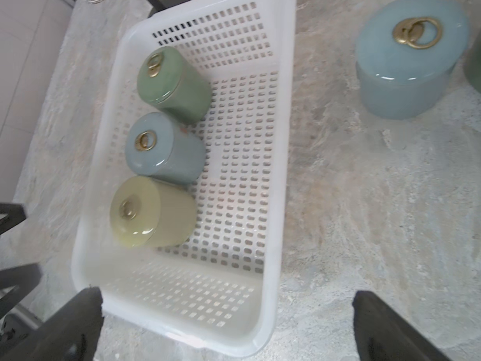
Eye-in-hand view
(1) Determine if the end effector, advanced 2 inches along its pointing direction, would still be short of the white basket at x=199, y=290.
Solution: Yes.
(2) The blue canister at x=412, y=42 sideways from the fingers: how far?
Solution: Close to 6.0 inches right.
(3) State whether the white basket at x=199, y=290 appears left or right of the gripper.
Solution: Looks like left.
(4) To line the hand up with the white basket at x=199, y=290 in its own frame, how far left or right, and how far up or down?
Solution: Move 1.4 inches left and 7.7 inches down.
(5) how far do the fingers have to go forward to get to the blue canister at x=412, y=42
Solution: That'd be 6.7 inches.
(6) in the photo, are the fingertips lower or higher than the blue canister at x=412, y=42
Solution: The fingertips are lower in the photo.
